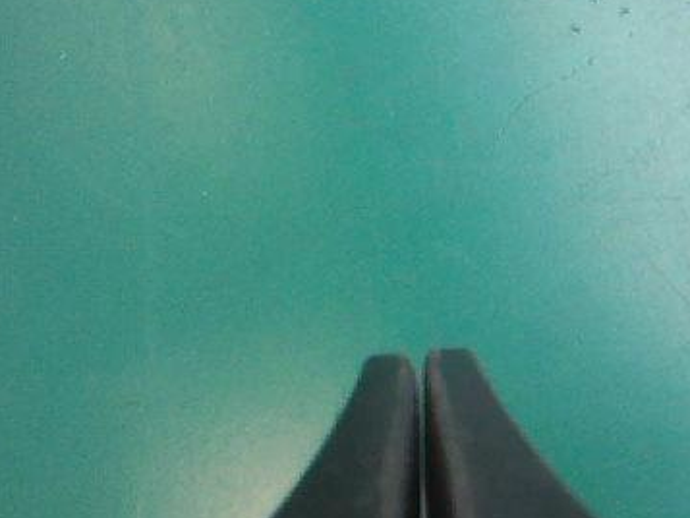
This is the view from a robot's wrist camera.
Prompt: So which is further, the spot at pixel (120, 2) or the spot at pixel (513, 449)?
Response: Looks like the spot at pixel (120, 2).

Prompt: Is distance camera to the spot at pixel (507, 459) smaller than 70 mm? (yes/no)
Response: No.

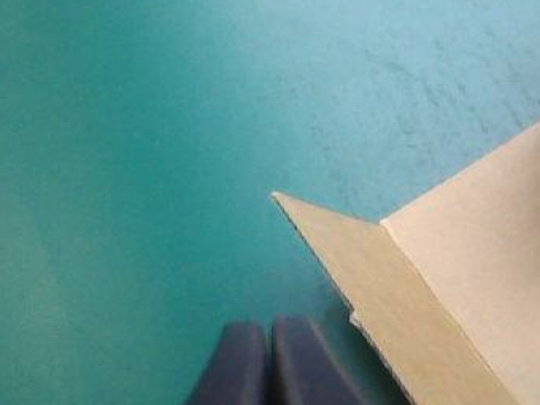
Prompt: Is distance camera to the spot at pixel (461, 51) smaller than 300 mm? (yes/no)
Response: No.

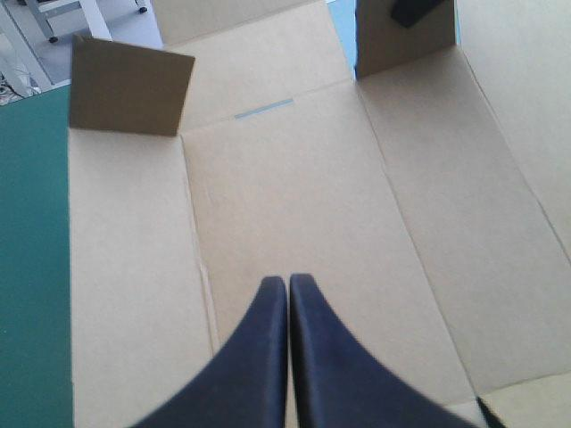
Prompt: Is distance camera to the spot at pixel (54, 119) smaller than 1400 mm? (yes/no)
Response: Yes.

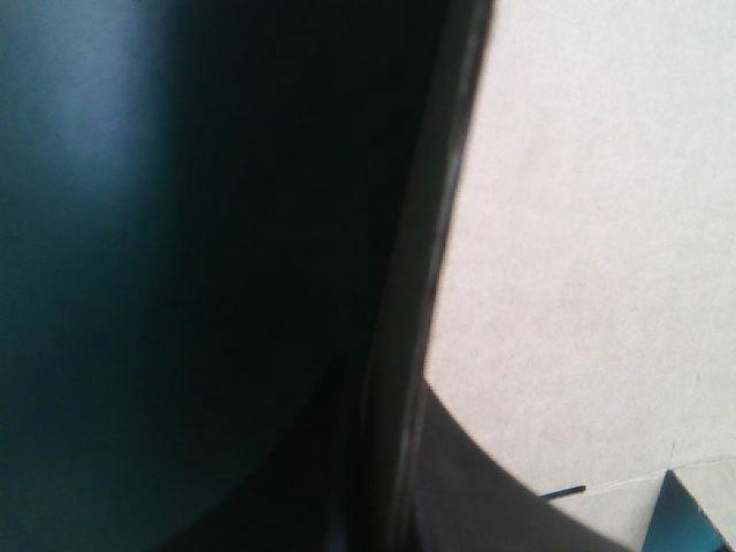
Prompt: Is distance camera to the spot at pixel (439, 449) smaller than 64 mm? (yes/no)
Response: No.

